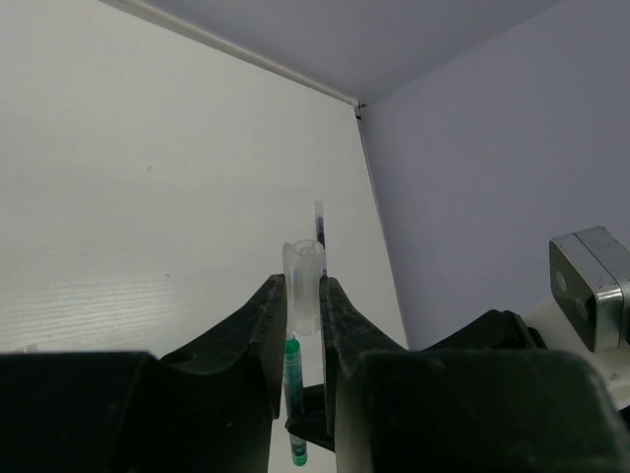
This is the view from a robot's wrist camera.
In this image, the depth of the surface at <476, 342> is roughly 19.5 centimeters.
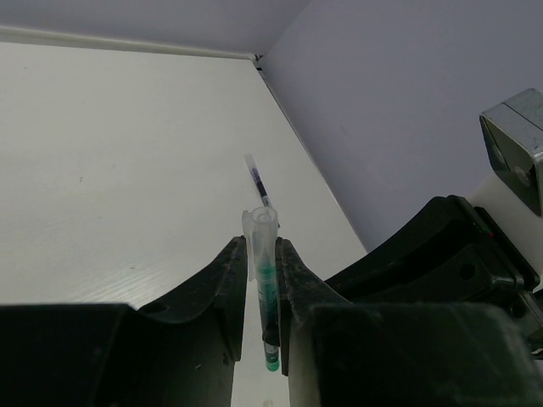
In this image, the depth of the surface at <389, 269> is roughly 17.5 centimeters.
